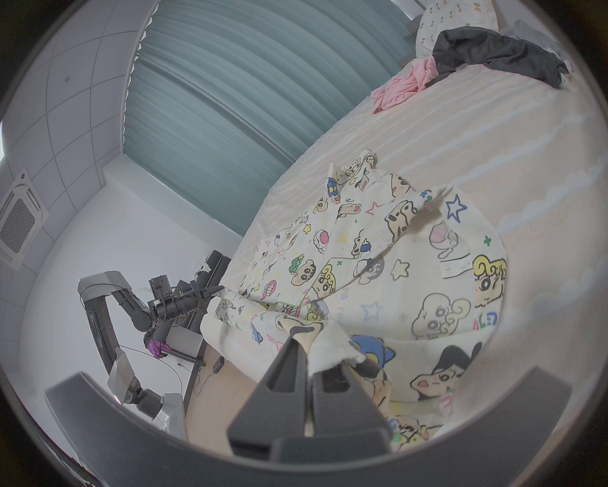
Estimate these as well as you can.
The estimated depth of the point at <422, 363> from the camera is 0.09m.
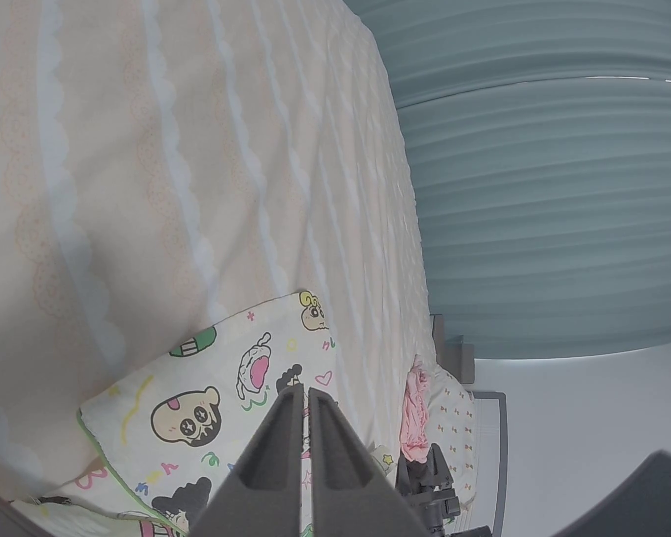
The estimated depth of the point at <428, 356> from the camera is 1.18m.
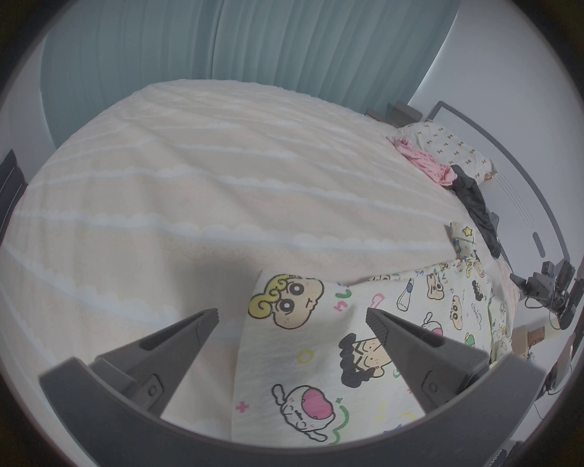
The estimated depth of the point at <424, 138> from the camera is 0.74m.
